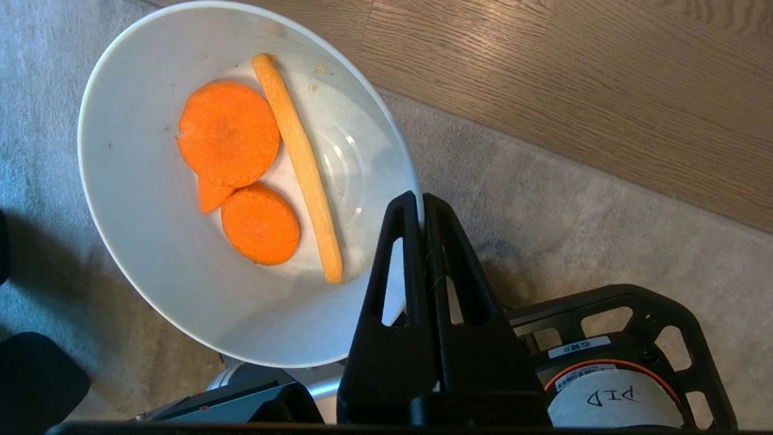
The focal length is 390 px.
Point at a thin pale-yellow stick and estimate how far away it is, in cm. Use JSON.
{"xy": [278, 95], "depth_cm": 14.0}
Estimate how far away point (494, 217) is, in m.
0.786
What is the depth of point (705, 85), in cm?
66.4
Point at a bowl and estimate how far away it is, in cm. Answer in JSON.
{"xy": [264, 313], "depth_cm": 16.0}
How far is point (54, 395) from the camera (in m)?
1.008
